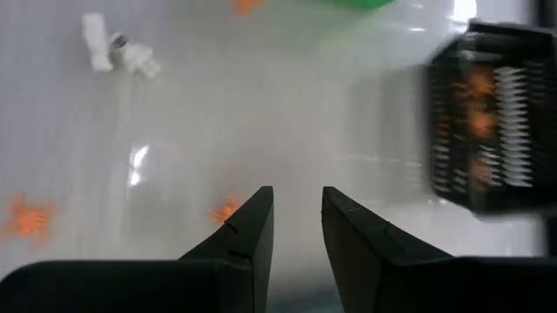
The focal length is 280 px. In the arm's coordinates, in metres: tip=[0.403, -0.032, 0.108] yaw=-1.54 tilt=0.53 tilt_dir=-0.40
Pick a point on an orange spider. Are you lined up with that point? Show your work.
Orange spider: pixel (28, 223)
Going straight down, the gripper lands at: (256, 196)
Gap right in the picture ≈ -0.144 m
Gap up in the picture ≈ -0.016 m
Picture right, in the arm's axes = (cos(yaw), sin(yaw)) = (cos(-1.54), sin(-1.54)) = (0.031, -1.000)
Picture up, in the arm's axes = (-sin(yaw), cos(yaw)) = (1.000, 0.031)
Move = gap right · picture right + gap up · picture up = -0.144 · (0.031, -1.000) + (-0.016) · (1.000, 0.031) = (-0.020, 0.144) m
Target = tip + move = (0.403, -0.032) + (-0.020, 0.144) = (0.383, 0.112) m
Length of the move = √((-0.020)² + 0.144²) = 0.145 m
Lined up (within 0.02 m)? 0.145 ≥ 0.02, so no
